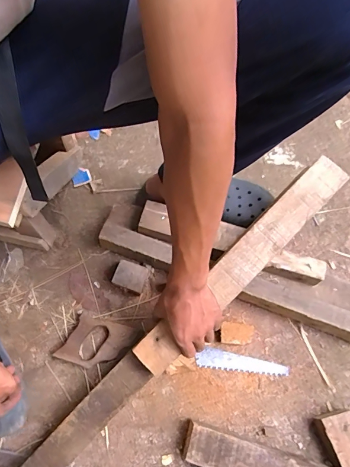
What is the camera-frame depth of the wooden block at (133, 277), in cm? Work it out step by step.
Edges: (114, 270), (147, 284)
Physical size across the view ~ 7.2 cm
Size in pixels = sqrt((147 - 114)**2 + (284 - 270)**2) = 36 px
Focal length ~ 350 px
Distance = focal length * physical size / size in pixels = 350 * 7.2 / 36 = 70.0 cm
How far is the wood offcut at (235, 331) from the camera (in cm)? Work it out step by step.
Edges: (219, 332), (254, 332)
Physical size across the view ~ 6.7 cm
Size in pixels = 254 - 219 = 35 px
Distance = focal length * physical size / size in pixels = 350 * 6.7 / 35 = 67.0 cm
